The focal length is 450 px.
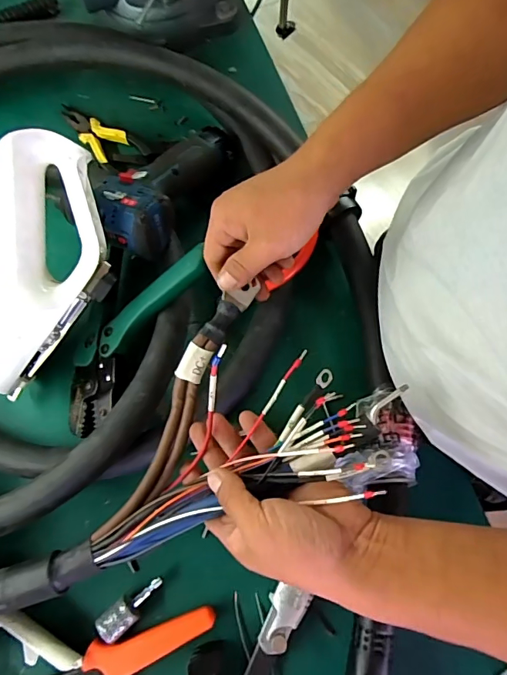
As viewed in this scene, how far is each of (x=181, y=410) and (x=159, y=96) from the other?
419 mm

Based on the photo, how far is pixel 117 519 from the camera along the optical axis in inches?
13.84

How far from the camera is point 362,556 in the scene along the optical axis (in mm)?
282

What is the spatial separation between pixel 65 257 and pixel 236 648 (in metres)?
0.418

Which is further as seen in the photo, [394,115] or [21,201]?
[21,201]

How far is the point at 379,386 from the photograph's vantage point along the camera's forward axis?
16.28 inches

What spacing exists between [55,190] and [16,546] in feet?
1.139

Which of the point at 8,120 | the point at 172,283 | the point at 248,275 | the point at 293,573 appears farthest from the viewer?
the point at 8,120

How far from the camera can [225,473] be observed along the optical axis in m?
0.324

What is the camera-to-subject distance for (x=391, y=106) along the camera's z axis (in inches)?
11.98

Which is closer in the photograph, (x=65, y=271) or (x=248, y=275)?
(x=248, y=275)

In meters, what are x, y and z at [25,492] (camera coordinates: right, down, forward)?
(-0.186, 0.127, 0.364)

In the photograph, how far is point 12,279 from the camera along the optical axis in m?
0.377

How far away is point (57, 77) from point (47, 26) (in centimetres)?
5.3

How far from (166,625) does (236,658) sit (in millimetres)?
66

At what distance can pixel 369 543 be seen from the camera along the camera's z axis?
0.287 meters

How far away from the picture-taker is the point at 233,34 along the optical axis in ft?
1.988

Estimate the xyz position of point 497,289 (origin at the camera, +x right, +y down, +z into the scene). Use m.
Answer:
(0.134, -0.027, 0.254)

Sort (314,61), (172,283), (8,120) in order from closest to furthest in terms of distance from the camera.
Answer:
(172,283)
(8,120)
(314,61)

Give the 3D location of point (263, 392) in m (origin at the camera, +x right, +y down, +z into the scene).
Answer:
(0.009, 0.054, 0.450)

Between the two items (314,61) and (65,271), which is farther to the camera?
(314,61)

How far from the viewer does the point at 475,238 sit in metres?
0.257

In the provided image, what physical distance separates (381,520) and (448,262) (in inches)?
6.73
